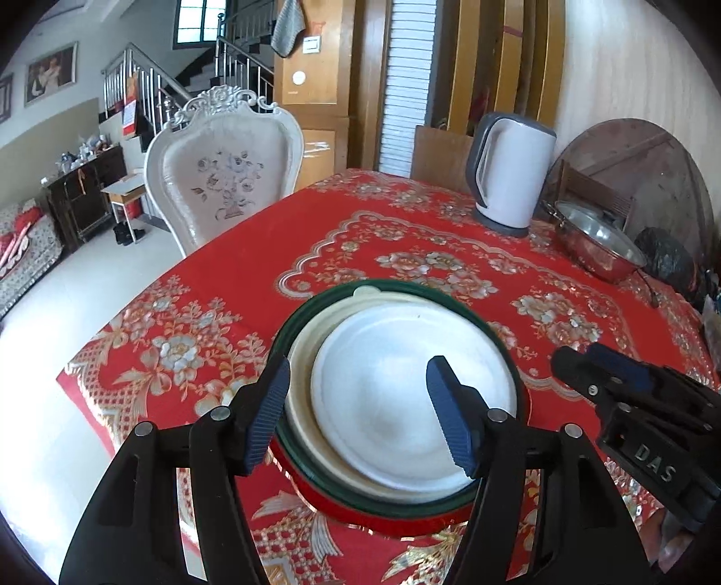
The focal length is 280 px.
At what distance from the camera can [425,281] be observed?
36.1 centimetres

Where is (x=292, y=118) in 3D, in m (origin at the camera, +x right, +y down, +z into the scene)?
(-0.193, -0.530, 0.700)

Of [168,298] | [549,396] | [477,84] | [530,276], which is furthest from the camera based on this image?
[477,84]

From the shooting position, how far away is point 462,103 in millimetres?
829

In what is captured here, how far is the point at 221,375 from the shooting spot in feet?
0.77

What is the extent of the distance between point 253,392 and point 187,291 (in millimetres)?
300

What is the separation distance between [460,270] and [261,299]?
10.90 inches

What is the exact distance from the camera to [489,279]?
377 millimetres

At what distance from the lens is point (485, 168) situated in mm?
465

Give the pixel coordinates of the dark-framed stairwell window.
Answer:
[198, 20]

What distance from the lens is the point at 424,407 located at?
0.16m

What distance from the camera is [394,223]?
486mm

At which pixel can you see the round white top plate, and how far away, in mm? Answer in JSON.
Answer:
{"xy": [405, 400], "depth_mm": 163}

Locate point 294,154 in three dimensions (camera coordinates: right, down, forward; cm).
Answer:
(-19.1, -43.1, 76.4)

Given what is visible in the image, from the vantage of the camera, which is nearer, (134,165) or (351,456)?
(351,456)

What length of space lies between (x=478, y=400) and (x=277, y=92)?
1.36 metres

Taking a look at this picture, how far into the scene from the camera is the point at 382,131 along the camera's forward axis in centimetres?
103.1

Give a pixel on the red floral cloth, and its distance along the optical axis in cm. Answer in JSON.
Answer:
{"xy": [450, 252], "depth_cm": 42.5}

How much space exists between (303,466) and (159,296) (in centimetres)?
31.3

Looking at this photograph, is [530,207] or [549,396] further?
[530,207]
